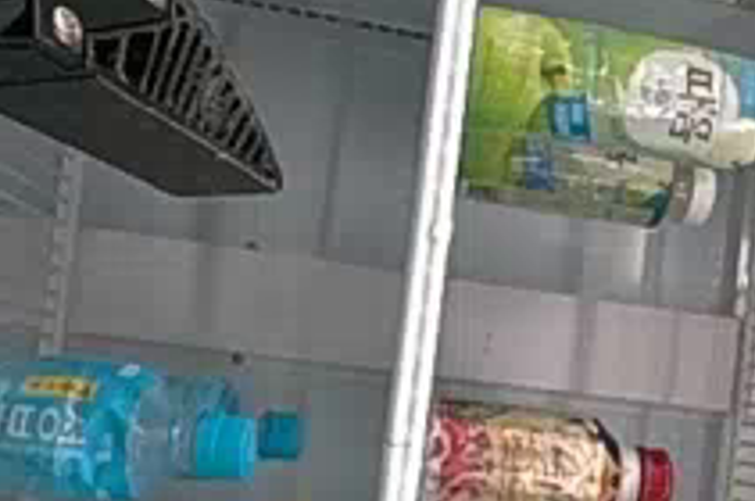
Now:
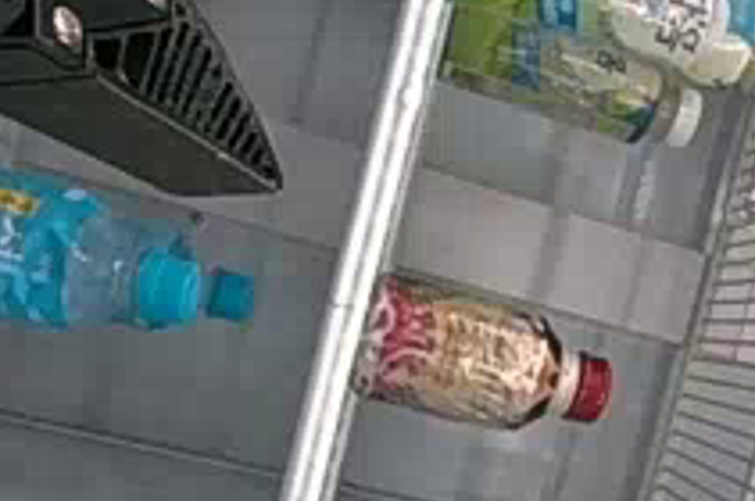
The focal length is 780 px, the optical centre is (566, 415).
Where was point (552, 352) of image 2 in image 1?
[610, 453]
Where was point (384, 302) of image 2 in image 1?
[437, 429]
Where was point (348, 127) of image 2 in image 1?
[379, 254]
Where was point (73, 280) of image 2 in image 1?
[134, 453]
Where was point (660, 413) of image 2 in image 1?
[717, 484]
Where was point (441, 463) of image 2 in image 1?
out of view
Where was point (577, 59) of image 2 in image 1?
[588, 156]
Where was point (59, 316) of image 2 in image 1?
[124, 492]
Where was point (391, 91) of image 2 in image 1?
[422, 229]
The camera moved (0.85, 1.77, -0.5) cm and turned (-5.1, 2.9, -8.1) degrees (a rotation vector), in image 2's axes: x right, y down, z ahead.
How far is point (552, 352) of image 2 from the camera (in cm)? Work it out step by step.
Same point in image 1: (610, 453)
Lens distortion: small
Corrected for the turn = (610, 453) rotated by (5.1, -2.9, 8.1) degrees = (570, 387)
Parallax in y = 387 - 352 = 35 px
Pixels from centre = 387 - 415 = -28 px
Depth = (focal length * move down - pixels from centre * move ahead) / parallax = (780 * 1.77 - (-28) * (-0.5)) / 35 = (1380.6 - 14) / 35 = 1366.6 / 35 = 39.0 cm
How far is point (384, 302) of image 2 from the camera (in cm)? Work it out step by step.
Same point in image 1: (437, 429)
Lens distortion: small
Corrected for the turn = (437, 429) rotated by (5.1, -2.9, 8.1) degrees = (400, 338)
Parallax in y = 338 - 302 = 36 px
Pixels from centre = 338 - 415 = -77 px
Depth = (focal length * move down - pixels from centre * move ahead) / parallax = (780 * 1.77 - (-77) * (-0.5)) / 36 = (1380.6 - 38.5) / 36 = 1342.1 / 36 = 37.3 cm
